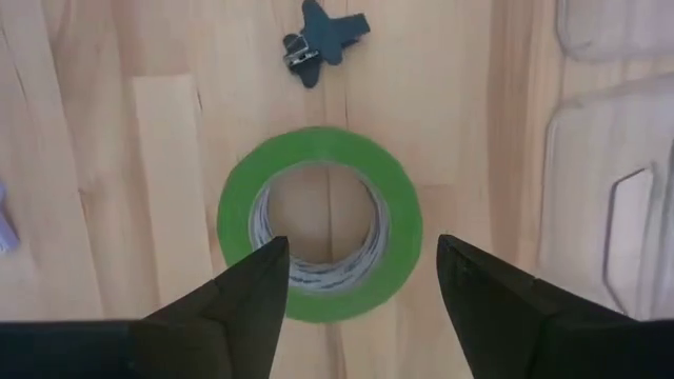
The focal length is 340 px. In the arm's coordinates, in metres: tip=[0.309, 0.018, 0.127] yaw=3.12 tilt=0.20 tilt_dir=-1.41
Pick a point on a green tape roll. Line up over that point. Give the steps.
Green tape roll: pixel (321, 143)
Going straight down, the gripper lands at: (356, 186)
Offset right in the image: about -0.021 m
Offset up in the image: about 0.032 m
Image right, in the arm's axes = (cos(yaw), sin(yaw)) = (cos(3.12), sin(3.12)) = (-1.000, 0.022)
Image up, in the arm's axes = (-sin(yaw), cos(yaw)) = (-0.022, -1.000)
Move = offset right * image right + offset up * image up = -0.021 * (-1.000, 0.022) + 0.032 * (-0.022, -1.000) = (0.020, -0.032) m
New position = tip + move = (0.309, 0.018) + (0.020, -0.032) = (0.329, -0.014) m
Length of the move = sqrt(0.020^2 + (-0.032)^2) = 0.038 m
Lined up already (within 0.02 m)? 0.038 >= 0.02, so no
